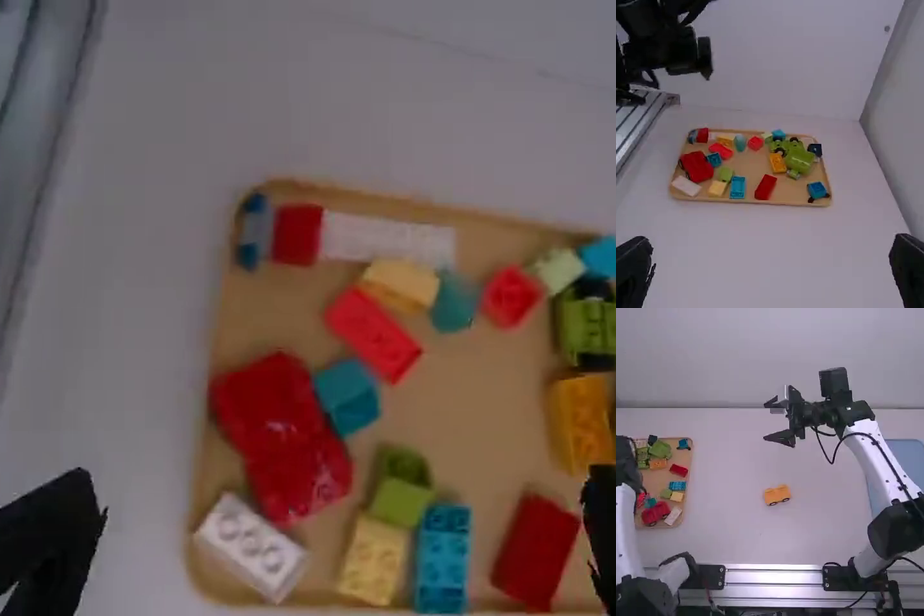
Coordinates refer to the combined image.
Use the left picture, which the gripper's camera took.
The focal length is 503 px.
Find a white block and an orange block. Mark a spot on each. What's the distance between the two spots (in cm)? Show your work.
White block: at (249, 547), depth: about 29.0 cm
Orange block: at (583, 422), depth: about 33.6 cm
Difference across the image: about 22.5 cm
Depth difference = 33.6 - 29.0 = 4.6 cm
Distance = sqrt(difference across the image^2 + depth difference^2) = sqrt(22.5^2 + 4.6^2) = 23.0 cm
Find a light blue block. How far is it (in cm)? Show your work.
Position in the image: (443, 557)
Edge pixels: (413, 556), (468, 559)
Size in pixels = sqrt((468 - 413)^2 + (559 - 556)^2) = 55 px
Actual size: about 3.4 cm
Distance = focal length * actual size / size in pixels = 503 * 3.4 / 55 = 31.1 cm
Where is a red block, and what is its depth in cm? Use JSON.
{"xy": [534, 552], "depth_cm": 31.2}
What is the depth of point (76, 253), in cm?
31.1
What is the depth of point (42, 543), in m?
0.077
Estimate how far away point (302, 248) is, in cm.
31.8
